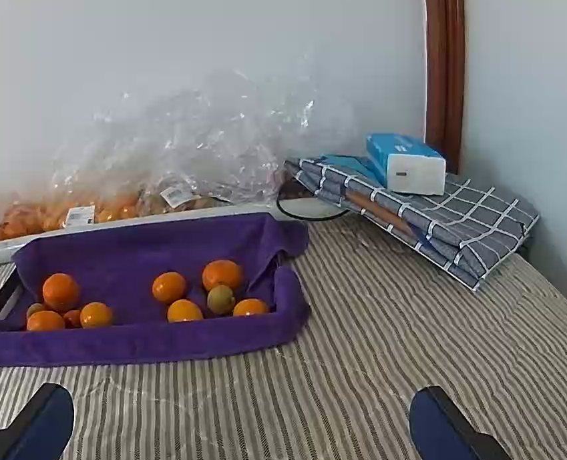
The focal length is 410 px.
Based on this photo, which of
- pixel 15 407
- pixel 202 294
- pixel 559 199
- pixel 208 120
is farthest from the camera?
pixel 208 120

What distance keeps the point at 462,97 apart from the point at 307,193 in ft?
1.172

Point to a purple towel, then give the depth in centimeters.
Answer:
[127,345], 33.8 centimeters

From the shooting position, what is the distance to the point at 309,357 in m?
0.351

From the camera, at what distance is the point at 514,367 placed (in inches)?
12.62

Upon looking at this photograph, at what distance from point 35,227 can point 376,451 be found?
1.942 ft

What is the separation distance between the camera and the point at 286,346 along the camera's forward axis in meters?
0.363

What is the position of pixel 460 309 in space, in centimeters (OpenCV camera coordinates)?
(18.5, 7.8, 39.7)

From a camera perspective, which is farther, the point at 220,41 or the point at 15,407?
the point at 220,41

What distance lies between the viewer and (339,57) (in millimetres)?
667

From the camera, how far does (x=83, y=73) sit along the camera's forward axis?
0.581 metres

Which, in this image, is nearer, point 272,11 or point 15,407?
point 15,407

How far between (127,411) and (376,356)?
22.0 cm

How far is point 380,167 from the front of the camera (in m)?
0.597

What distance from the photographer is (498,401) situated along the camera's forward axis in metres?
0.289

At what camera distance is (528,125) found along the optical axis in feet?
1.756

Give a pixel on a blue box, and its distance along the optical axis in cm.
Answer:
(408,165), 55.3 cm

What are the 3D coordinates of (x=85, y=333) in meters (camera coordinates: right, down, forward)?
(-0.177, 0.091, 0.333)

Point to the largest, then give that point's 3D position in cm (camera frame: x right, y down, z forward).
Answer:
(61, 292), at (-23.7, 6.4, 39.4)

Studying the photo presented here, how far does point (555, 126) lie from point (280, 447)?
1.759 ft
